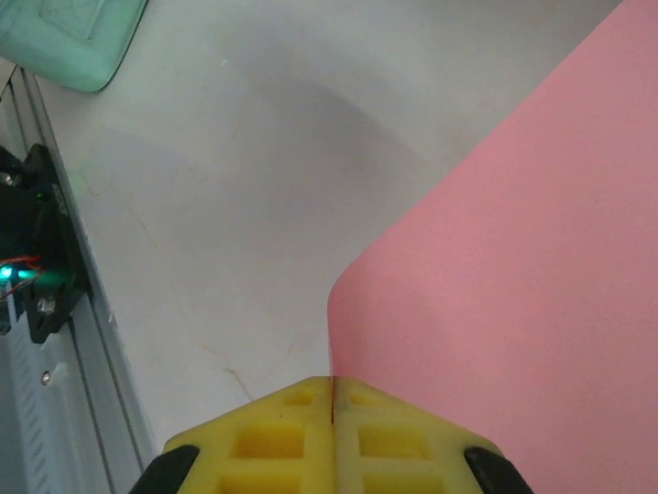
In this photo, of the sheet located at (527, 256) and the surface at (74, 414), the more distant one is the surface at (74, 414).
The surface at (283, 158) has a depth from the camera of 21 cm.
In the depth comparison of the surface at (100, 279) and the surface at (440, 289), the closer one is the surface at (440, 289).
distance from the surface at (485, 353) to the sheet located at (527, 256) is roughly 3 cm
